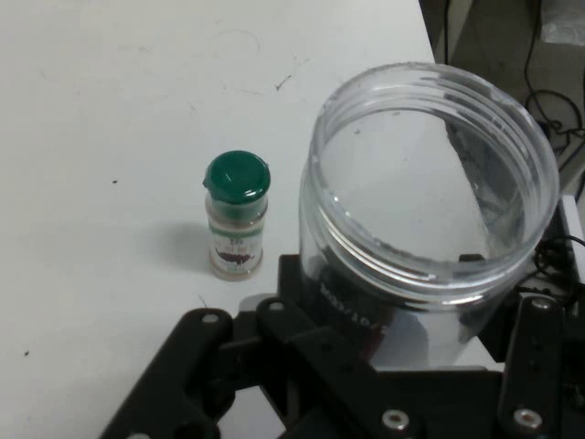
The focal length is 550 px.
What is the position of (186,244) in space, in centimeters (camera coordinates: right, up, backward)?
(-7.8, -1.9, -40.0)

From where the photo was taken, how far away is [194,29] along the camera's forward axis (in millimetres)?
518

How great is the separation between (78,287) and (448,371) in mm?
314

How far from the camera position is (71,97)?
465 mm

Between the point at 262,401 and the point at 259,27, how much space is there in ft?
1.131

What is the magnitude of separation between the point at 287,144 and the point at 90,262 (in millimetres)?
178

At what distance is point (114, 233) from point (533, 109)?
3.549 feet

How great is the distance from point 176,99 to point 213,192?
0.195m

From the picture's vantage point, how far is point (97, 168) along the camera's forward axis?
430mm

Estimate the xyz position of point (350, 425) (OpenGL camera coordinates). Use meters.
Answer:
(0.010, -0.036, -0.096)

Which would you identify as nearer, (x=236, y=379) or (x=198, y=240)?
(x=236, y=379)

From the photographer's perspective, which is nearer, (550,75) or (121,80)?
(121,80)

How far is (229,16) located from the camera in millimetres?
531

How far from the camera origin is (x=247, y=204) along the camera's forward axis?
1.013ft

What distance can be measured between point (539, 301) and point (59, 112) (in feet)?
1.366

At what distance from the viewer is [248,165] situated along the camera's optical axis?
315mm

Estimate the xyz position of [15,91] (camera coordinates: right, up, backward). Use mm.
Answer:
(-232, 107, -465)

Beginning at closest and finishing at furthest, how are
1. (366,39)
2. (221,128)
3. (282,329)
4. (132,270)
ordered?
(282,329) < (132,270) < (221,128) < (366,39)

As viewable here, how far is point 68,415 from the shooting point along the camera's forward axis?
33.5 cm

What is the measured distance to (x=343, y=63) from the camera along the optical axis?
19.98 inches

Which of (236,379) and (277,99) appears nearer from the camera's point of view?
(236,379)

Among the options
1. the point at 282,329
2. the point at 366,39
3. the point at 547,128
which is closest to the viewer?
the point at 282,329

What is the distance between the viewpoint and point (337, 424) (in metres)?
0.101
